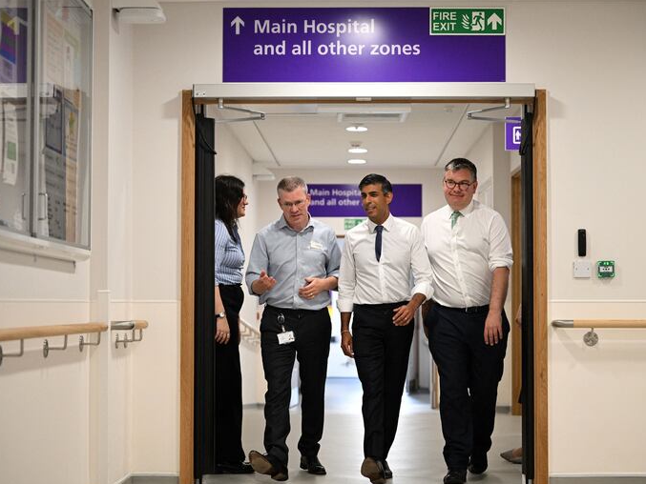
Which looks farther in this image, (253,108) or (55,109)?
(253,108)

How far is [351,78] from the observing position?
16.5 ft

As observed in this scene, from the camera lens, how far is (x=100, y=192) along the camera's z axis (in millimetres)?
4669

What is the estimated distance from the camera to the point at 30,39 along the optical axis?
12.1 ft

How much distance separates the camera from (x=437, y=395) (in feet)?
32.9

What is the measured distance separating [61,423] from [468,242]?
8.13 ft

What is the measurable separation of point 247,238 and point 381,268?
5.77 metres

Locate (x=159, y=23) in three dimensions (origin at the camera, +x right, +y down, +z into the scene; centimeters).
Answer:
(-91, -122, 500)

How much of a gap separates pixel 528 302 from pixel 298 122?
450cm

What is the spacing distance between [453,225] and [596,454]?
5.00ft

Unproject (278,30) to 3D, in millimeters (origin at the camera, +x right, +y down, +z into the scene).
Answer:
(-253, -1194, 5077)

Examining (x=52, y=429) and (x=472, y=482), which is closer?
(x=52, y=429)

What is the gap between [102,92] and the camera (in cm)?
469

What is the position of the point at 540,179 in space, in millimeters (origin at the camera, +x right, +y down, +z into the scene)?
(1219, -350, 5020)

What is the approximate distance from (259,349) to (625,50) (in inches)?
290

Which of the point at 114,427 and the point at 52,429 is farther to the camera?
the point at 114,427

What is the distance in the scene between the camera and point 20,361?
360 cm

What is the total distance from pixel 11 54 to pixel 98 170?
124cm

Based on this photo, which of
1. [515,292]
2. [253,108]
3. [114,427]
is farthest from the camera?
[515,292]

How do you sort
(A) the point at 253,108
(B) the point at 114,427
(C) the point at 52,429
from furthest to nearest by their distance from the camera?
(A) the point at 253,108 > (B) the point at 114,427 > (C) the point at 52,429

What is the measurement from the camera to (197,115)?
515 cm

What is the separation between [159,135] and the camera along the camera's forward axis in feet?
16.8

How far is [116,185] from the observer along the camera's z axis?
483cm
